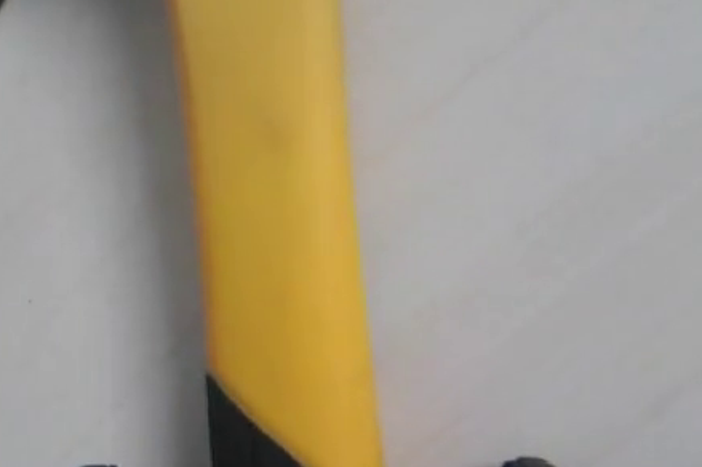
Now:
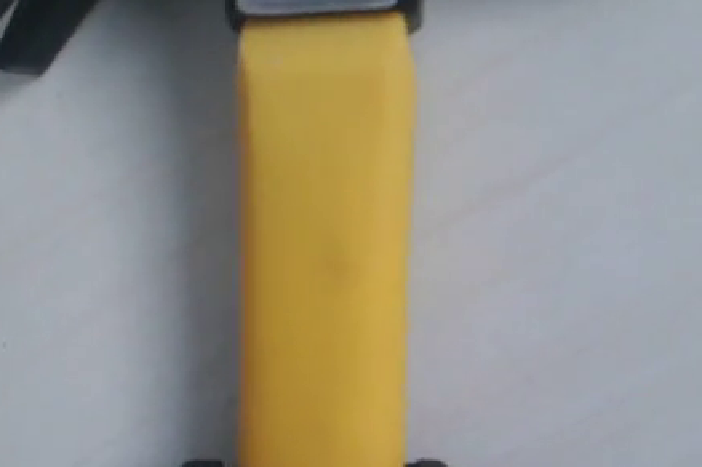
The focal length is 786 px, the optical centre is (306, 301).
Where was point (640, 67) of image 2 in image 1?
out of view
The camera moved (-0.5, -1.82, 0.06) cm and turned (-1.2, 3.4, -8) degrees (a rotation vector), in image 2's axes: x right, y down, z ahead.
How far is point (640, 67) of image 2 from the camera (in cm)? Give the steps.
Same point in image 1: out of view, so can't triangulate
Depth ~ 11.5 cm
